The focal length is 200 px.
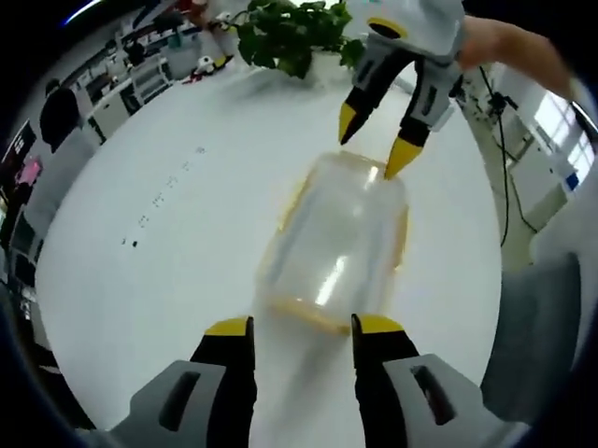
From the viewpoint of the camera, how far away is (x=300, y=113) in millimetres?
379

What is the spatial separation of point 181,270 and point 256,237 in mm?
111

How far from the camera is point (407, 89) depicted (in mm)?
483

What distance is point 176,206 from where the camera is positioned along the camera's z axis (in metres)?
0.26

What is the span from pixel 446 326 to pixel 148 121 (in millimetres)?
856

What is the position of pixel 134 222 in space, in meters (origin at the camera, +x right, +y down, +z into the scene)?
(-0.293, -0.004, 0.249)

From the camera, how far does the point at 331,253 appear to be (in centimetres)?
23.5

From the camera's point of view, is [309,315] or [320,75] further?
[320,75]

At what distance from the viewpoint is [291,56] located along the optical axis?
13.90 inches

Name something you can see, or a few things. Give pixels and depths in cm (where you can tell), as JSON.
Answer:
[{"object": "clear plastic container", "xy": [336, 243]}, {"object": "white table", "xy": [187, 233], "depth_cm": 24.2}, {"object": "green plant", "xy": [290, 33]}]

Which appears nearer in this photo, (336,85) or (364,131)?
(364,131)

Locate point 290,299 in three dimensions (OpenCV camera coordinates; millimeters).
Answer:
(-15, 82, 209)

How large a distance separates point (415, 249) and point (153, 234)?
1.248 feet

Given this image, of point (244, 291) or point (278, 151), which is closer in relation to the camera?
point (244, 291)

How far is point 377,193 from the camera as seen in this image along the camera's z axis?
279 millimetres

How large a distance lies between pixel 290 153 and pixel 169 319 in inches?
12.07

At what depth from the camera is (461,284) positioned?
0.21m

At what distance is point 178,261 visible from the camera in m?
0.22
